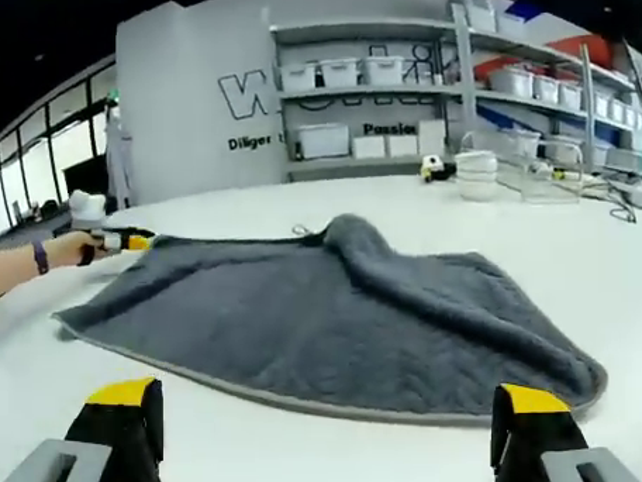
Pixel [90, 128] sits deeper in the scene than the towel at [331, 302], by 2.533 m.
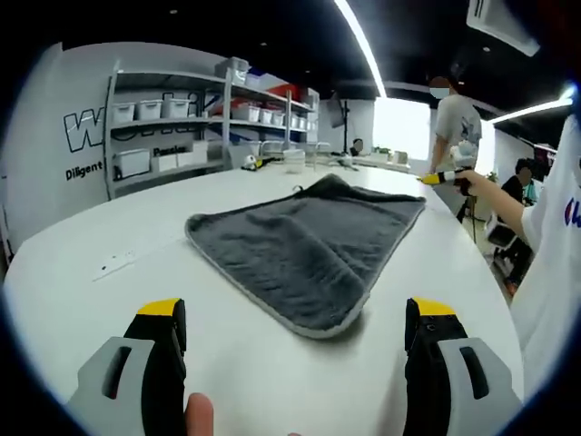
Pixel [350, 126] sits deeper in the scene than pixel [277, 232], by 5.315 m.
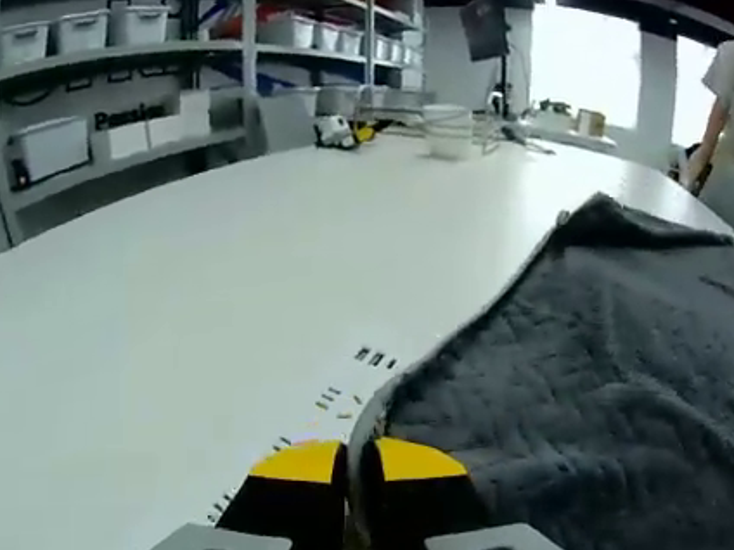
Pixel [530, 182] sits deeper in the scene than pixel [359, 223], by 0.253 m.
